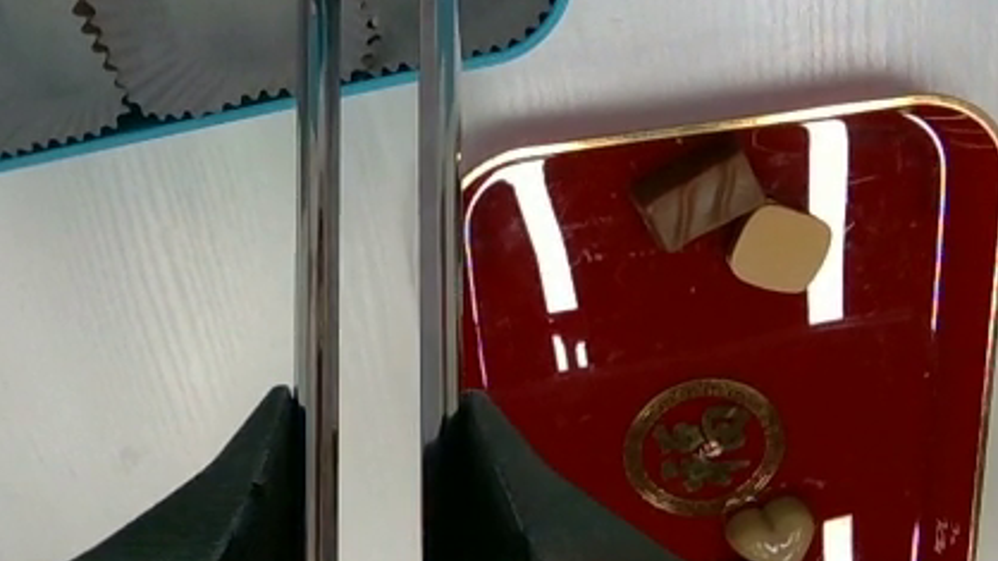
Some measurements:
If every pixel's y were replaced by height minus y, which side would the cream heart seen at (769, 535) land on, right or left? right
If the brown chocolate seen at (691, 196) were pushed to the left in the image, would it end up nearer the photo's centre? yes
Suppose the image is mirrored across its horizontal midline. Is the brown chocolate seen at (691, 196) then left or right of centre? right
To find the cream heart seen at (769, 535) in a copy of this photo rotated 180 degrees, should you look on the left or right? left
